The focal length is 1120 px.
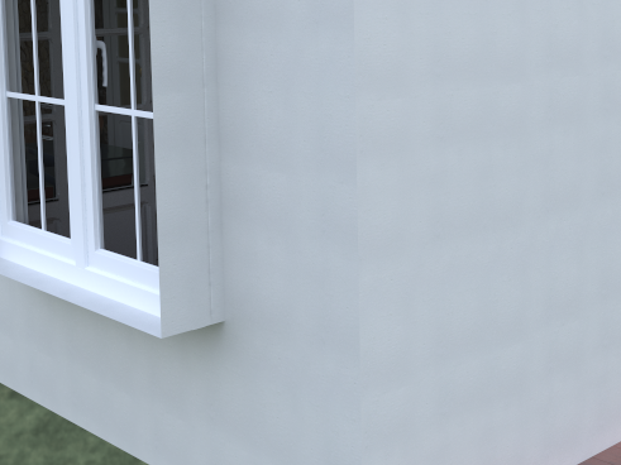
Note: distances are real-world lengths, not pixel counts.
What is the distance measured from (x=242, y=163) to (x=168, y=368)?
979mm

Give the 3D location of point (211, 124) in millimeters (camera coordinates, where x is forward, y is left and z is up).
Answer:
(3881, 341, 372)

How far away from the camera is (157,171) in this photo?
377cm

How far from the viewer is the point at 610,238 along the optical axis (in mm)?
4349

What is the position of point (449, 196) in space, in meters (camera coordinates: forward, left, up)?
(3.69, -0.46, 0.12)

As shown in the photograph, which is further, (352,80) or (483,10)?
(483,10)

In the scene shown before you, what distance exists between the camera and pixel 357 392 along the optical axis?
11.7 ft

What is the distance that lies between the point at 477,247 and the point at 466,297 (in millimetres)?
174

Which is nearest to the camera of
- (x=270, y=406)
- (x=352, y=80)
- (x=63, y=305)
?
(x=352, y=80)

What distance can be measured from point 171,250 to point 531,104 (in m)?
1.35

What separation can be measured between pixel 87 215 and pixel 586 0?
2079 millimetres

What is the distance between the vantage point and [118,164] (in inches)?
248

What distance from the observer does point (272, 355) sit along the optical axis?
388 cm

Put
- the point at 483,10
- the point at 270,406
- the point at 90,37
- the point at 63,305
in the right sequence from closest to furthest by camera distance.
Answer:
1. the point at 483,10
2. the point at 270,406
3. the point at 90,37
4. the point at 63,305

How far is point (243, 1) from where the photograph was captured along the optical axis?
12.1ft

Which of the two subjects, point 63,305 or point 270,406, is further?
point 63,305

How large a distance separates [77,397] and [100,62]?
77.4 inches

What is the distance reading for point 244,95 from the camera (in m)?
3.76

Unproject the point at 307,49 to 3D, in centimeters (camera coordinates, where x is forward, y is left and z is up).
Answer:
(348, 1, 57)

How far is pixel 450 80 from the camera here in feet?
11.8

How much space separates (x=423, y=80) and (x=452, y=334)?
2.87ft

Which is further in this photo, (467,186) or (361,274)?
(467,186)

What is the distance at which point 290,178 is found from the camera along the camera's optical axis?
3.65 meters
